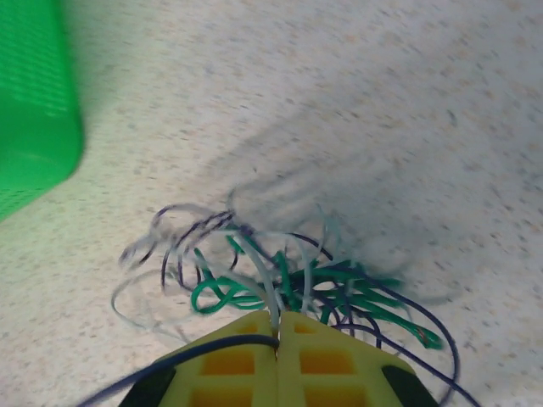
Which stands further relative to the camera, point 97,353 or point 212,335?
point 97,353

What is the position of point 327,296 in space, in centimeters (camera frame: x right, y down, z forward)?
(2.7, 4.4, 16.4)

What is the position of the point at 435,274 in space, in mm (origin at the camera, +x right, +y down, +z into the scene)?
(76, 31, 153)

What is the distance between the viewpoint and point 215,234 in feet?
0.672

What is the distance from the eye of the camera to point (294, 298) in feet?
0.522

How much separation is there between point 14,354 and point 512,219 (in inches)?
14.40

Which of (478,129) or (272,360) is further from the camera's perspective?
(478,129)

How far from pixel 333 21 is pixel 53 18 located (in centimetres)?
24.6

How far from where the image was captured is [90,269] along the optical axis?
0.816ft

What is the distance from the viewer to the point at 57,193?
0.903ft

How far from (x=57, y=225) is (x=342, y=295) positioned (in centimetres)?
23.9

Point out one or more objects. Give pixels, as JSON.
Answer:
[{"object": "cables", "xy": [293, 283]}]

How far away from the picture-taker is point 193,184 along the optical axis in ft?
0.712

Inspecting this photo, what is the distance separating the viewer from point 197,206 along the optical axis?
0.214m

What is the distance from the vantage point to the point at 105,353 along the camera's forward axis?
0.765 ft

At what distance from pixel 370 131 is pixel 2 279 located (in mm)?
335

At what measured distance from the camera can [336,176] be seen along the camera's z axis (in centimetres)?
17.8

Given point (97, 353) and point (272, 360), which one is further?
point (97, 353)
